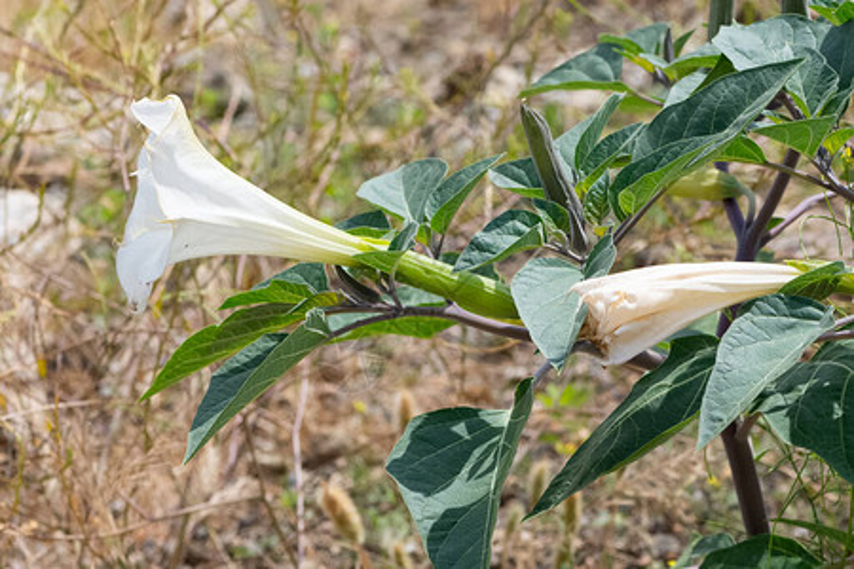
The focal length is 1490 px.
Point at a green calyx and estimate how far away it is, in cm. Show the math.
Location: (446, 281)
Endpoints: (357, 255), (517, 312)
Span in the image = √((517 - 357)² + (312 - 255)²) = 170 px
Real span ≈ 7.5 cm
Depth = focal length × real span / span in the image = 1490 × 7.5 / 170 = 65.7 cm
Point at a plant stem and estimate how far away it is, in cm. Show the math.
Location: (733, 431)
Endpoints: (748, 533), (790, 150)
Span in the image = √((790 - 748)² + (533 - 150)²) = 385 px
Real span ≈ 19.9 cm
Depth = focal length × real span / span in the image = 1490 × 19.9 / 385 = 77.0 cm
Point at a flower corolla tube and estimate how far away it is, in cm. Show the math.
Location: (249, 220)
Endpoints: (139, 186), (515, 308)
Span in the image = √((515 - 139)² + (308 - 186)²) = 395 px
Real span ≈ 16.9 cm
Depth = focal length × real span / span in the image = 1490 × 16.9 / 395 = 63.7 cm
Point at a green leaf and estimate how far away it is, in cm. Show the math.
Location: (697, 131)
Endpoints: (615, 194), (799, 61)
Span in the image = √((799 - 615)² + (194 - 61)²) = 227 px
Real span ≈ 9.5 cm
Depth = focal length × real span / span in the image = 1490 × 9.5 / 227 = 62.4 cm
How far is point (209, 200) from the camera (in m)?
0.639
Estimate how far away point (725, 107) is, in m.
0.624
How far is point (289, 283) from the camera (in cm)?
66.4
